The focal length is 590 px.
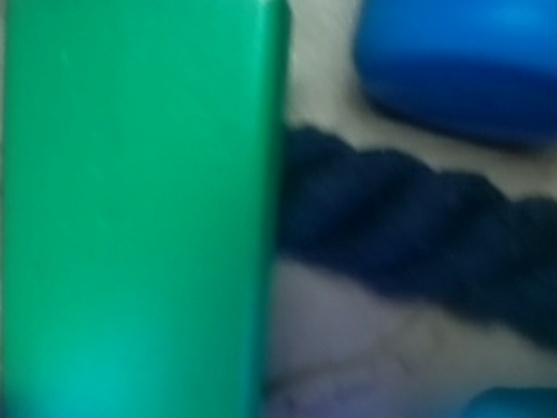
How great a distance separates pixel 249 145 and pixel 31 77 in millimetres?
27

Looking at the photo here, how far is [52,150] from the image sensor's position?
6.8 cm

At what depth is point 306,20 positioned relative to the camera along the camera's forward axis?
9.0cm

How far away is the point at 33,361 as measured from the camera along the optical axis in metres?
0.069

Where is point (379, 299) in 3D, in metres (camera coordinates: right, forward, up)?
(0.015, 0.087, -0.013)

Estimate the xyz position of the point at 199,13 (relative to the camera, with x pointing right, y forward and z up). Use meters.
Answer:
(-0.009, 0.066, 0.022)

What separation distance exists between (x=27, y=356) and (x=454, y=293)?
5.7cm

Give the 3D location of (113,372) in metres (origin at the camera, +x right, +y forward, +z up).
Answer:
(-0.020, 0.069, -0.020)

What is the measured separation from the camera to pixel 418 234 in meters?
0.079

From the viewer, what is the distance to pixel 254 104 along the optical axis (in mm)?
66

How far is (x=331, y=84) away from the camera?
0.089 m

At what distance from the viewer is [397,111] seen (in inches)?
3.48

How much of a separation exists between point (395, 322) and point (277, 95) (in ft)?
0.127

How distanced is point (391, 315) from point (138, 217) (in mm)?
41

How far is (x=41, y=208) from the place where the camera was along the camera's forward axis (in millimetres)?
68

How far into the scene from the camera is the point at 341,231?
8.0 cm

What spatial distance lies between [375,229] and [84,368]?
0.136 feet

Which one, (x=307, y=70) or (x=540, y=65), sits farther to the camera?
(x=307, y=70)

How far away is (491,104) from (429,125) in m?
0.015
